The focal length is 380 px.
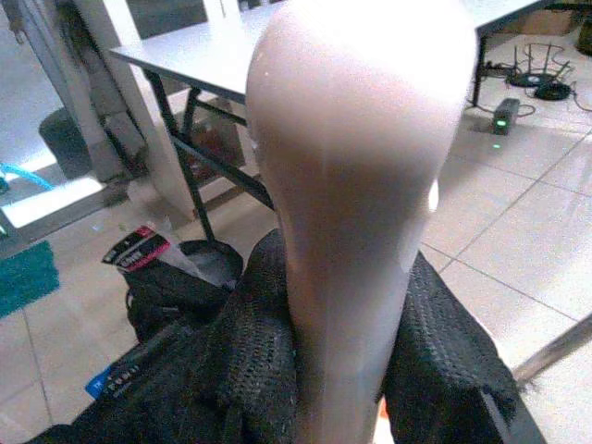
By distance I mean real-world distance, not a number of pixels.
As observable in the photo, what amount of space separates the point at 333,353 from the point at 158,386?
757mm

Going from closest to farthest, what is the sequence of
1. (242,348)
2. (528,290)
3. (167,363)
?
1. (242,348)
2. (167,363)
3. (528,290)

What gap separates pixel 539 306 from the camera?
3.071 feet

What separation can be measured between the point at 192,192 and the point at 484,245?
0.87 meters

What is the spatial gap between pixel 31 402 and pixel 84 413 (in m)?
0.42

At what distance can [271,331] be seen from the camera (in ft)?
0.20

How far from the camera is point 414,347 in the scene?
0.201 feet

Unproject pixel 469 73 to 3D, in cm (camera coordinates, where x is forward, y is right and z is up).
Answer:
(6.4, 2.9, 2.6)

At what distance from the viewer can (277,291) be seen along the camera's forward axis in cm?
6.8

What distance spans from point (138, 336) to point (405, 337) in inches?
34.03

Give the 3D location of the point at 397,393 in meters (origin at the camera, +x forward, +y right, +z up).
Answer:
(0.067, 0.018, -0.030)

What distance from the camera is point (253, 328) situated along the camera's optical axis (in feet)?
0.20

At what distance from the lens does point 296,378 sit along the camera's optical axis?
0.07m

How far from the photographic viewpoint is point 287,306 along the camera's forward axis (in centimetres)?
6.6

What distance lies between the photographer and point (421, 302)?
0.218ft

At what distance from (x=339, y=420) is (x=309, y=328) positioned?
0.091 ft

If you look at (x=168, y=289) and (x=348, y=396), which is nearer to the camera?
(x=348, y=396)

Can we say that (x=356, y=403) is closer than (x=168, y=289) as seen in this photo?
Yes

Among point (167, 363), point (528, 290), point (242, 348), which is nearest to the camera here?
point (242, 348)

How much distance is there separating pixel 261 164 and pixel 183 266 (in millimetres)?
836

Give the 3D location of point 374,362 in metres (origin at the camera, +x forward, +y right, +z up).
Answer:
(0.065, 0.013, -0.024)

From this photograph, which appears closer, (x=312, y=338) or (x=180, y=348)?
(x=312, y=338)

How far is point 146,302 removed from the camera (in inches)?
31.77
